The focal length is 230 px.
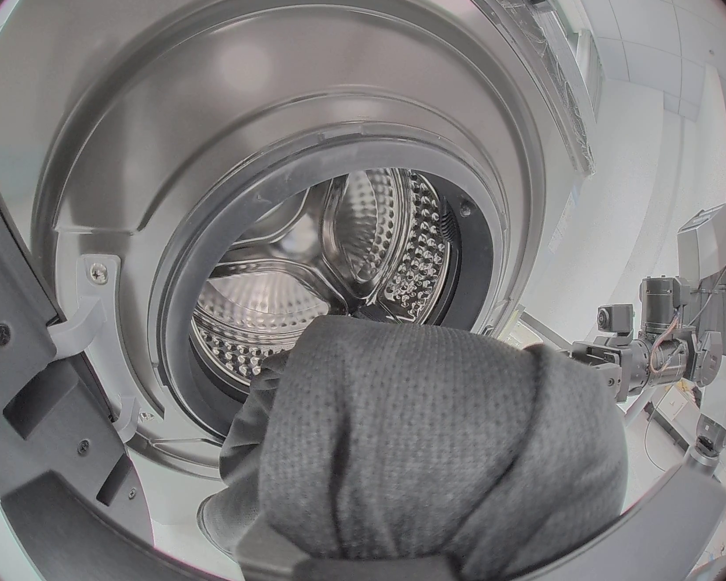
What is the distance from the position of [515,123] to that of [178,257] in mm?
243

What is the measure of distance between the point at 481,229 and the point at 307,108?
0.171 m

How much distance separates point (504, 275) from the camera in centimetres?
25.1

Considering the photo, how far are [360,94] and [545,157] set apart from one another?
20.0cm

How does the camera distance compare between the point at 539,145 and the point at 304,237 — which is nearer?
the point at 539,145

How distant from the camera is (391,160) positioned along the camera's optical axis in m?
0.109

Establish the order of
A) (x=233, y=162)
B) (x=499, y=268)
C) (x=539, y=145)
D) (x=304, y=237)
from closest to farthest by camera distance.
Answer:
(x=233, y=162)
(x=539, y=145)
(x=499, y=268)
(x=304, y=237)

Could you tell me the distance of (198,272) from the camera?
92 mm

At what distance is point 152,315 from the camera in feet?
0.293

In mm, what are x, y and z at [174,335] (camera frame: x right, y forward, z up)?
(-102, 100, -24)

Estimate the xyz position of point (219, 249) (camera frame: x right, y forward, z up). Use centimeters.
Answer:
(-6.5, 9.2, 1.9)

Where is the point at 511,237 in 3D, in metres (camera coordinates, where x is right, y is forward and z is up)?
(0.162, 0.219, 0.058)

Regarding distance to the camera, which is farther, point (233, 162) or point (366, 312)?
point (366, 312)

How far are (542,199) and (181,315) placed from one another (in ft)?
1.070

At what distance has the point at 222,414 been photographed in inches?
6.29

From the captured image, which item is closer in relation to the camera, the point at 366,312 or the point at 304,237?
the point at 304,237

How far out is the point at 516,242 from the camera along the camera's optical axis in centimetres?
22.8

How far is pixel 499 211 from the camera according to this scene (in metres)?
0.177

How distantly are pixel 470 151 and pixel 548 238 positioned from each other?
21.5 cm

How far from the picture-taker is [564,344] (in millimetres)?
1677

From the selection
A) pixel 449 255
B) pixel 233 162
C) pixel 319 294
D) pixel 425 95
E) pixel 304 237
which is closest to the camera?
pixel 233 162

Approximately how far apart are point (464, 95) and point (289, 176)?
0.124 m

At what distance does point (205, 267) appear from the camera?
93 millimetres
